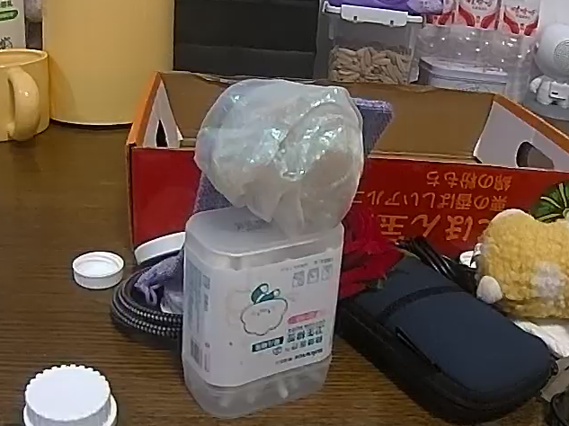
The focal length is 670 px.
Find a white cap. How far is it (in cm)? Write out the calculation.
Location: (68, 397)
Edges: (23, 408), (117, 408)
Span in the image = 117 − 23 = 94 px
True span ≈ 4.0 cm
Depth = focal length × true span / span in the image = 670 × 4.0 / 94 = 28.5 cm
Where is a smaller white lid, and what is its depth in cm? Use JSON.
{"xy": [100, 269], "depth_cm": 38.5}
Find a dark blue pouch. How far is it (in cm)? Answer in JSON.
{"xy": [446, 334], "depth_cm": 30.7}
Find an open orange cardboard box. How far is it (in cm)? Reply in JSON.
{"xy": [543, 181], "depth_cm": 40.6}
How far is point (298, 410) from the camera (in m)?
0.296
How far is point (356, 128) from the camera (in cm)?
24.4
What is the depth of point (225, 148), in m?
0.251
